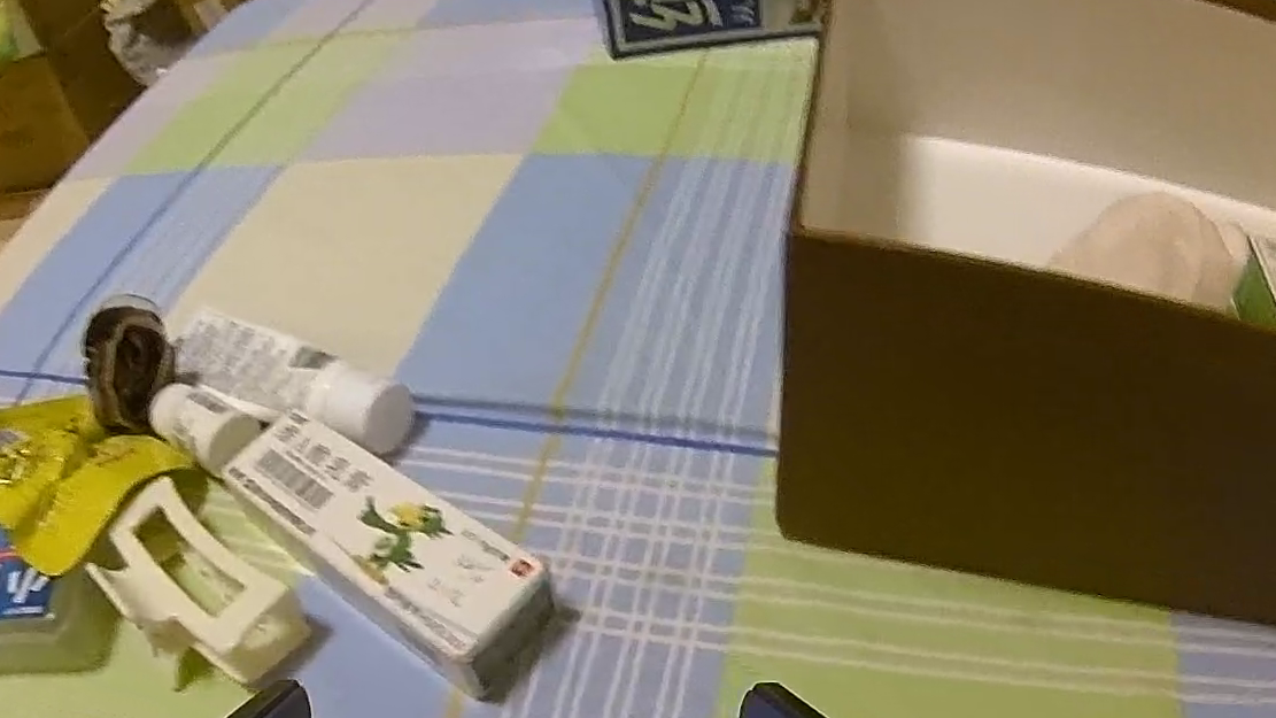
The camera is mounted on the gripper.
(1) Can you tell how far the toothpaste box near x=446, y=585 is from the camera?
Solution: 9.7 in from the camera.
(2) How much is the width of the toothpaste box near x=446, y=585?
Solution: Close to 1.6 in.
